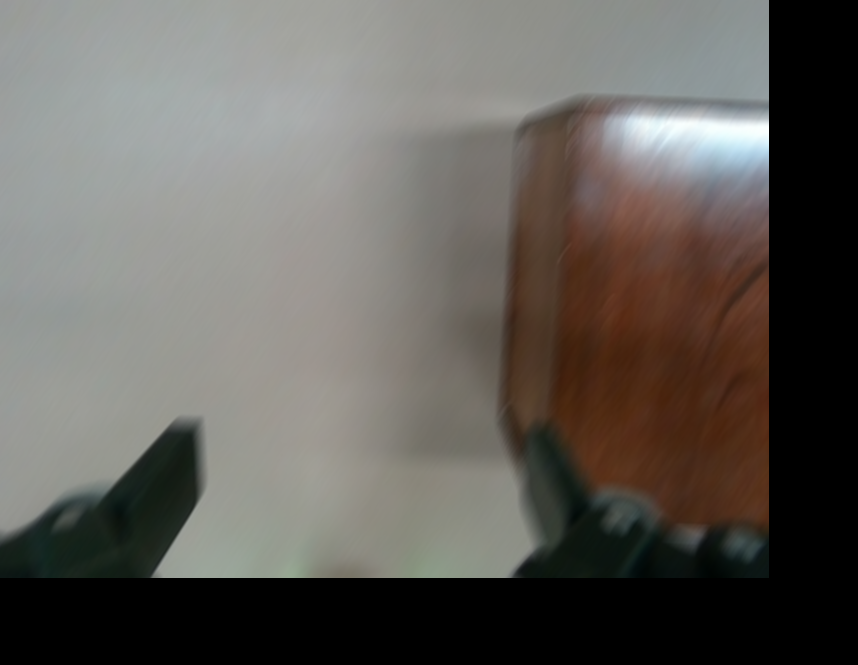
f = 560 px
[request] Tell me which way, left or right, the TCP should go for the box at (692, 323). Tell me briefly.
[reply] Going by the photo, right.
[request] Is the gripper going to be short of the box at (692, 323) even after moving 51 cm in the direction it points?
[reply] No.
